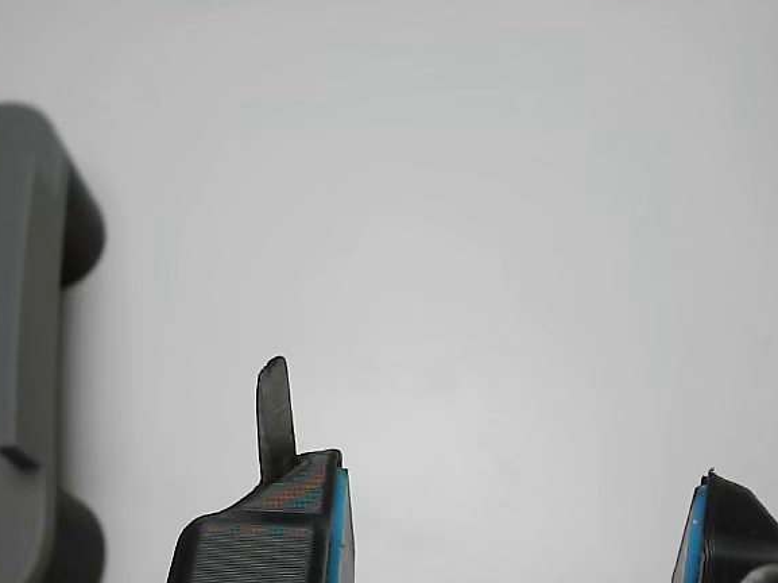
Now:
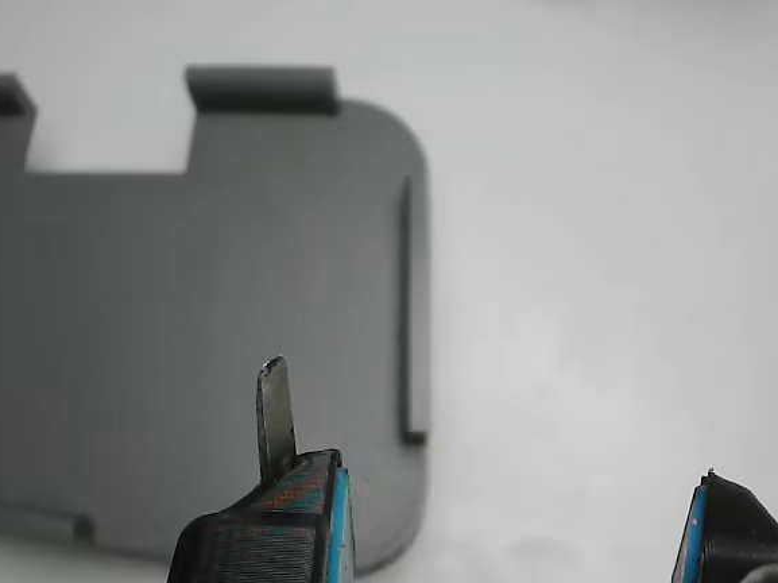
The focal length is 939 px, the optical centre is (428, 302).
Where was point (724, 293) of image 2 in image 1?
[457, 226]
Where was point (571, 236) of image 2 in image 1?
[266, 198]
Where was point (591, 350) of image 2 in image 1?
[294, 317]
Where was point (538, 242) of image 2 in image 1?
[230, 211]
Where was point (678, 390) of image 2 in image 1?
[406, 347]
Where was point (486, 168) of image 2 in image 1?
[175, 146]
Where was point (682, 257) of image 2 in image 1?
[401, 195]
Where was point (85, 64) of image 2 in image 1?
out of view
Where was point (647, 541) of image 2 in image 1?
[387, 532]
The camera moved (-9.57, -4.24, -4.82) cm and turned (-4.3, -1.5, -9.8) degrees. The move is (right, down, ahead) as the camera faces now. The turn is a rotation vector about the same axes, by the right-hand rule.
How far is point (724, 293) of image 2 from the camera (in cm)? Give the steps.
Match in image 1: (457, 226)
Lens distortion: too large to triangulate
Depth by eye ≈ 36.0 cm
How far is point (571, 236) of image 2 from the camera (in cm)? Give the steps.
Match in image 1: (266, 198)
Lens distortion: small
Corrected for the turn = (266, 198) rotated by (4.3, 1.5, 9.8) degrees = (316, 102)
Disparity in x = 316 − 571 = -255 px
Pixels from centre = 316 − 428 = -112 px
Depth = (focal length × move right − pixels from centre × move ahead) ÷ disparity = (939 × (-9.57) − (-112) × (-4.82)) ÷ (-255) = (-8986.23 − 539.84) ÷ (-255) = -9526.07 ÷ (-255) = 37.4 cm
